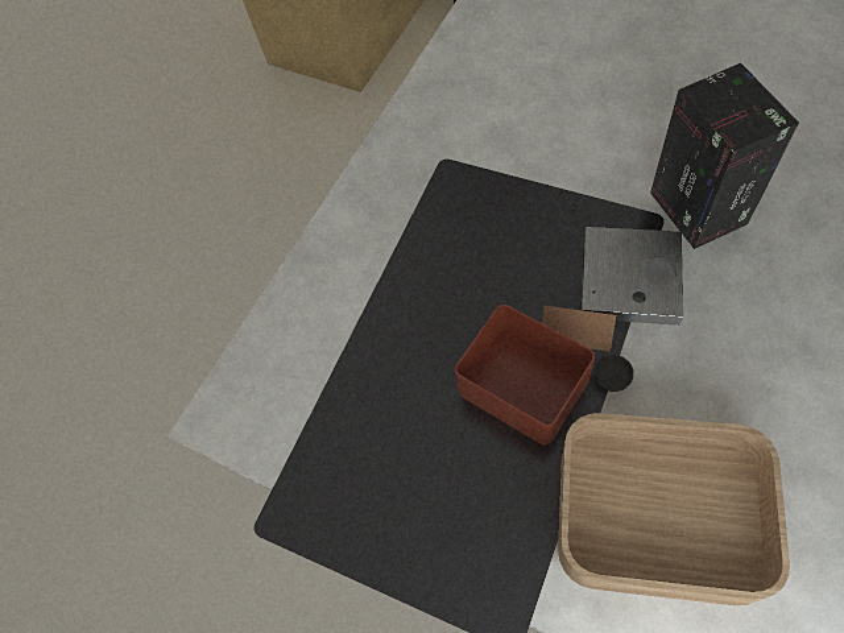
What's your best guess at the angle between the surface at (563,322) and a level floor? approx. 44°
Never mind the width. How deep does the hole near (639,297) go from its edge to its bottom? approx. 1.8 cm
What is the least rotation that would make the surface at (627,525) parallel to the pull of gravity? approx. 90°
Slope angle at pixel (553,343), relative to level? approx. 90°
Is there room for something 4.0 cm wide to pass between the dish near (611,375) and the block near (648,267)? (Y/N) Y
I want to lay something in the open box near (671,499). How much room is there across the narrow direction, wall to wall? approx. 19.3 cm
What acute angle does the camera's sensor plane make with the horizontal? approx. 28°
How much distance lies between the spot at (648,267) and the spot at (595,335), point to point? approx. 14.2 cm
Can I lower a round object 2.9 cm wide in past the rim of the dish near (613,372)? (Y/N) Y
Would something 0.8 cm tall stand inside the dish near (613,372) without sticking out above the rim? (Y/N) Y
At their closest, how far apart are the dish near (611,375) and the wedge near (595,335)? approx. 1.4 cm
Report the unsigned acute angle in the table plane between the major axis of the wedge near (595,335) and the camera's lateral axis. approx. 13°
